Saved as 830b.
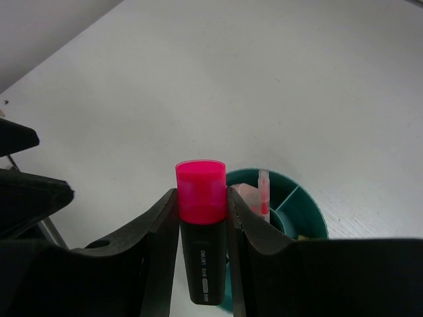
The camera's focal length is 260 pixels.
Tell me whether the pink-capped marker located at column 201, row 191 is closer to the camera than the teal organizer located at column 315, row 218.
Yes
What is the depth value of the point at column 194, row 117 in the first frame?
Approximately 43.4 cm.
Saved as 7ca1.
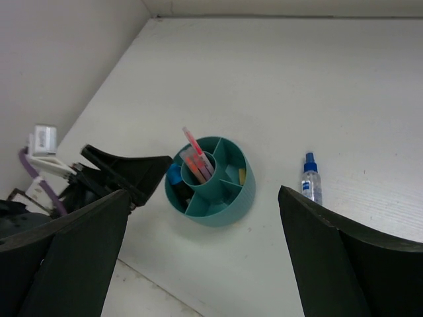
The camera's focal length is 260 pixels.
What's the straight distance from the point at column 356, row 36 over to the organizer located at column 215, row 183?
It's about 47.2 cm.
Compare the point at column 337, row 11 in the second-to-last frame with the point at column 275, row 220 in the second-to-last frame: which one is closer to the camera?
The closer one is the point at column 275, row 220 in the second-to-last frame.
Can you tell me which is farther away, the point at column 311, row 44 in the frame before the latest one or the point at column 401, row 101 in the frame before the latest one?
My answer is the point at column 311, row 44 in the frame before the latest one.
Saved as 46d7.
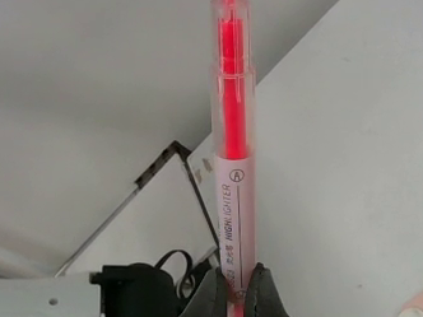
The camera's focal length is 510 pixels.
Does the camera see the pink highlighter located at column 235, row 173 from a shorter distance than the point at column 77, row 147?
Yes
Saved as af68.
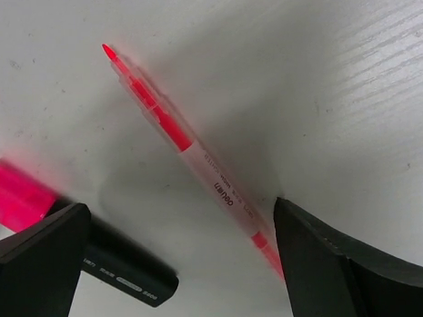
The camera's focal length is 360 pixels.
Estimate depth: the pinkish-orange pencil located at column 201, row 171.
14.4 cm from the camera.
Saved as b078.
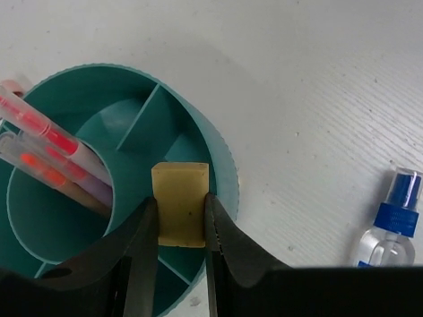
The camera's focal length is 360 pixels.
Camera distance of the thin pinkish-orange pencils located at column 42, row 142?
It's roughly 15.6 cm from the lens.
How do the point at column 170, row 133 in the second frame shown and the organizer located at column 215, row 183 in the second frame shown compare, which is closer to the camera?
The organizer located at column 215, row 183 in the second frame shown sits closer.
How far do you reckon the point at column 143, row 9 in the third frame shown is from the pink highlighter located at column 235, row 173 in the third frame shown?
Around 53.5 cm.
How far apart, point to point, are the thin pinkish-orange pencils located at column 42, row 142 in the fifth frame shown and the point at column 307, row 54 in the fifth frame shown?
Looks like 19.2 cm.
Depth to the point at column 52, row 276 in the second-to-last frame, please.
About 10.7 cm from the camera.
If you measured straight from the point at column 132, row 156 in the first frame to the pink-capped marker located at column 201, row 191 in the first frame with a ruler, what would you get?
About 31.9 cm.
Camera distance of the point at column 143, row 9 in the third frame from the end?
Looks like 61.3 cm.
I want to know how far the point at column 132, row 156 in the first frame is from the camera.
Depth: 42.4 cm.
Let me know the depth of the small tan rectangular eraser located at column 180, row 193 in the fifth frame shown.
14.2 cm, roughly.
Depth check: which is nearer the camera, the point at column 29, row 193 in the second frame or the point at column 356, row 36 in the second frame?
The point at column 356, row 36 in the second frame sits closer.
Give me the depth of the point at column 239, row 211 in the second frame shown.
Roughly 43.3 cm.
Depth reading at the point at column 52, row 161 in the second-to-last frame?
The point at column 52, row 161 in the second-to-last frame sits about 15.2 cm away.
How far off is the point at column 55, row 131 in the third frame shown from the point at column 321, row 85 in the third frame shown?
Best guess: 34.4 cm.
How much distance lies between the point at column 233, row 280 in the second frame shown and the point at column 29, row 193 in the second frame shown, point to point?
61.2 cm
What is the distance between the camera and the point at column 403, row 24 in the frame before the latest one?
The depth is 11.0 cm.
